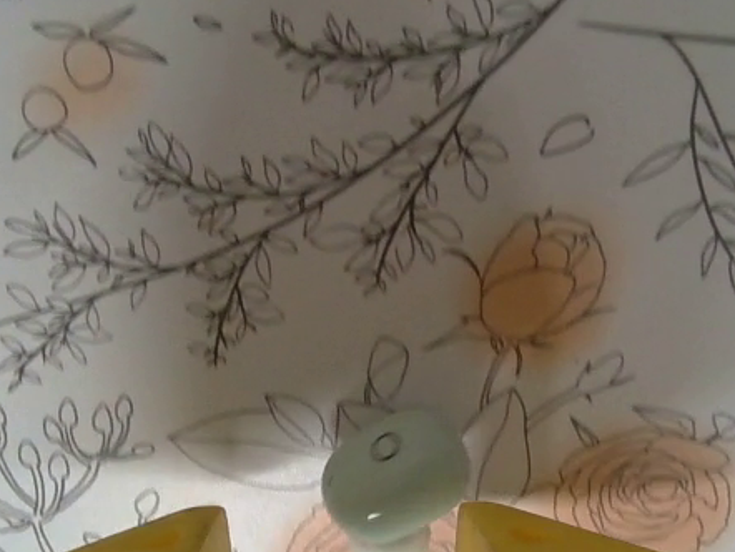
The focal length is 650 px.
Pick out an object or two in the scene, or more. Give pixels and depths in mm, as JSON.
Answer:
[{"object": "table", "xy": [50, 306], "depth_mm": 95}, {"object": "mint bud", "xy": [396, 496], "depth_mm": 89}]

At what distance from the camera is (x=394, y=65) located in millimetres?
83

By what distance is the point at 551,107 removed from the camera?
0.084m

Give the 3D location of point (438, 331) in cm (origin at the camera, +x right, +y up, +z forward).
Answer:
(1.0, -0.8, 9.3)

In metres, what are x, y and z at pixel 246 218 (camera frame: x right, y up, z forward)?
(-0.017, 0.008, 0.090)

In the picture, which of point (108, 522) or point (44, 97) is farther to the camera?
point (108, 522)

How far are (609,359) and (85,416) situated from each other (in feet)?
0.262

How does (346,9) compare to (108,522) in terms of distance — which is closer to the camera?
(346,9)

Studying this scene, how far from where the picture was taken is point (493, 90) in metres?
0.083

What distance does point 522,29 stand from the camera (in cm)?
8.1

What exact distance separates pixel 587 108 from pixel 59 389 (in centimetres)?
8.7

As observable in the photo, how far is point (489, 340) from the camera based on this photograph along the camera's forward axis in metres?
0.093

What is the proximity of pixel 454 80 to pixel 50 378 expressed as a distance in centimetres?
7.4

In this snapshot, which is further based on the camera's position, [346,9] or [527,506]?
[527,506]

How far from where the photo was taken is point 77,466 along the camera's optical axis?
0.337ft

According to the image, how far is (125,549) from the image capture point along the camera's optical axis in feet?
0.244

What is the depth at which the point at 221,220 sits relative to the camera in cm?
9.0
